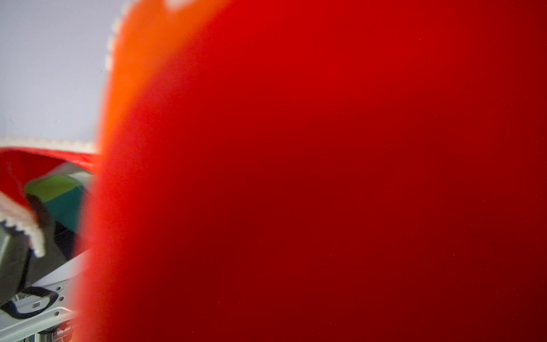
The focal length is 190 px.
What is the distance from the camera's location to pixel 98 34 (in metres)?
0.45

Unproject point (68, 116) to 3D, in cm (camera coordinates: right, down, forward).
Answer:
(-51.1, -11.1, 47.0)

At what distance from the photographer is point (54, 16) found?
41.1 cm

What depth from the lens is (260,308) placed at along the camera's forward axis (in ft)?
0.14

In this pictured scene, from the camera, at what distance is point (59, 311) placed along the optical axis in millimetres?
297

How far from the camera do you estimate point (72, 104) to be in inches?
18.39

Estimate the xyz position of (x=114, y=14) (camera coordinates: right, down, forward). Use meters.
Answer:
(-0.387, -0.337, 0.457)

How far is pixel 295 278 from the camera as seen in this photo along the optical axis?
3.5cm

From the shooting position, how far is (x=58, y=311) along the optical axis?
0.30 meters

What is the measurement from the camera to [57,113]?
45.9cm

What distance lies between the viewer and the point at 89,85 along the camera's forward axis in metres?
0.47

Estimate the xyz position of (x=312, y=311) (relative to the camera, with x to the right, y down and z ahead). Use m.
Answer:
(0.006, 0.024, 0.033)
